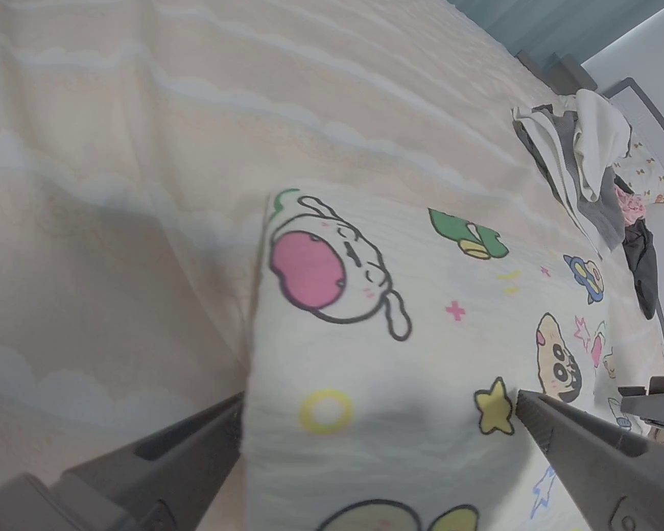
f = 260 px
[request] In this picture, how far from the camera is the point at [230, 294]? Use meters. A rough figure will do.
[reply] 0.09 meters
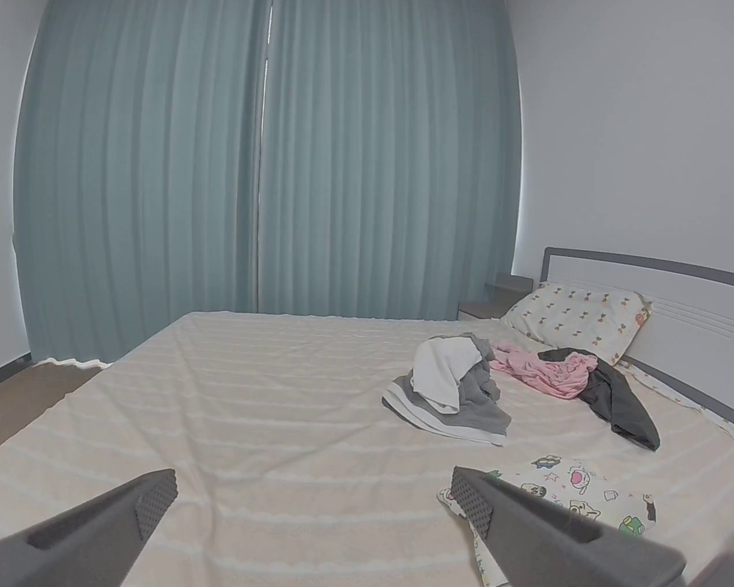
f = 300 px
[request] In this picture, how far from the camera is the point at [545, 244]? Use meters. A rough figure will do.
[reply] 1.74 meters
